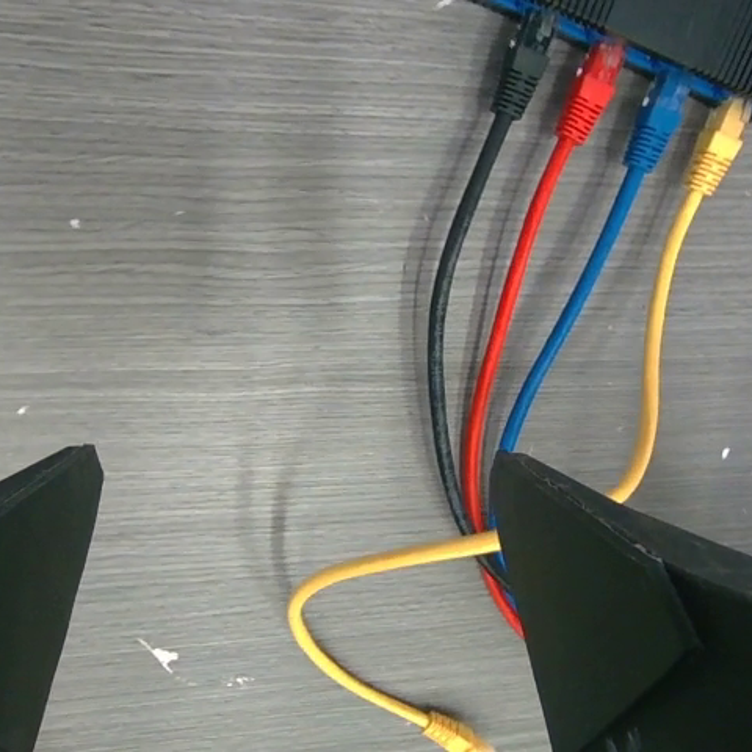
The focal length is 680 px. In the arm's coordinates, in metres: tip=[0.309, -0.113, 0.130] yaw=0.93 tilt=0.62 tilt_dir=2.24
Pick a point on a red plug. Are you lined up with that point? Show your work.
Red plug: at (594, 85)
Where the gripper would land if it went straight down: (239, 342)
Gap right in the picture ≈ 0.125 m
Gap up in the picture ≈ 0.093 m
Picture right, in the arm's axes = (cos(yaw), sin(yaw)) = (cos(0.93), sin(0.93)) = (0.598, 0.802)
Picture up, in the arm's axes = (-sin(yaw), cos(yaw)) = (-0.802, 0.598)
Move = gap right × picture right + gap up × picture up = 0.125 × (0.598, 0.802) + 0.093 × (-0.802, 0.598) = (0.000, 0.156) m
Target = tip + move = (0.309, -0.113) + (0.000, 0.156) = (0.309, 0.043) m
Distance to move = √(0.000² + 0.156²) = 0.156 m
Lined up (within 0.02 m)? 0.156 ≥ 0.02, so no
